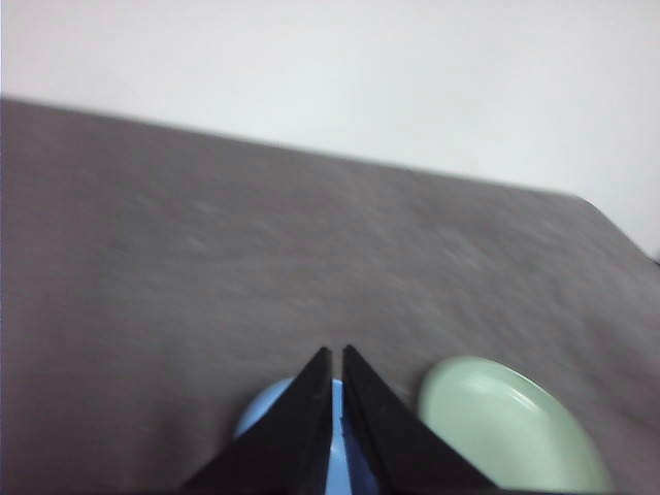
1. The spot at pixel x=580, y=272 — depth in inches? Tell me briefly.
About 33.0 inches from the camera.
2. Find the real distance, not the image one, between the spot at pixel x=598, y=299 and the spot at pixel x=436, y=282. Answer in inches. Tell me briefly.
About 13.2 inches.
3. Is the spot at pixel x=436, y=282 nearer the camera than the spot at pixel x=598, y=299, or is it the reverse? Tell me briefly.
Closer: the spot at pixel x=436, y=282
4. Checking: how far is the spot at pixel x=159, y=152 from my camera right now in inches? Tell me briefly.
Approximately 25.0 inches.
